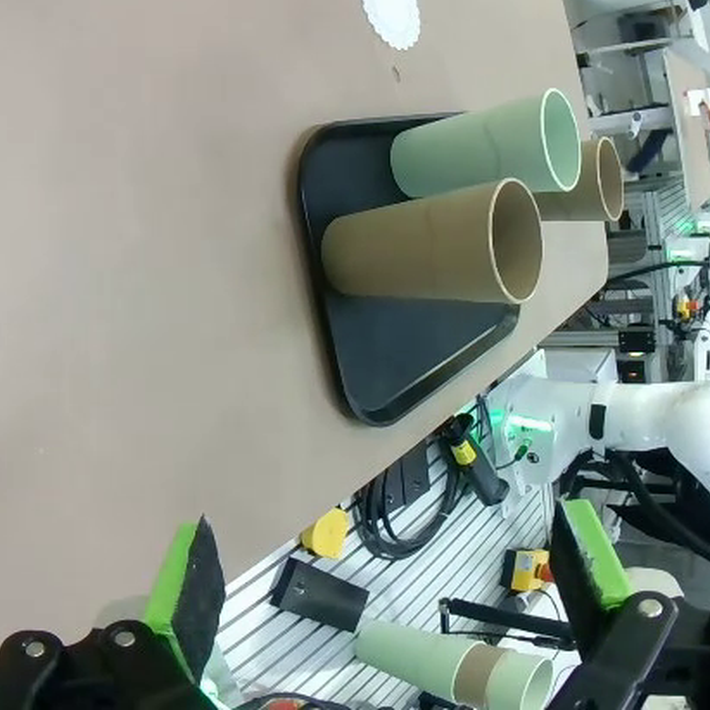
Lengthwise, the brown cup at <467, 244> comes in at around 6.7 in.
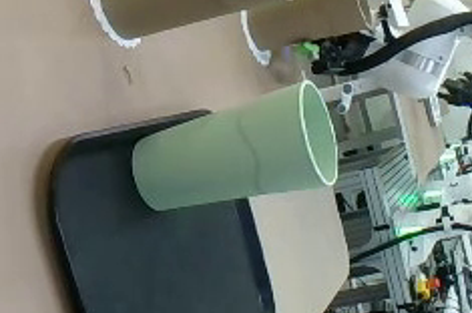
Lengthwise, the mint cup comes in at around 6.7 in.
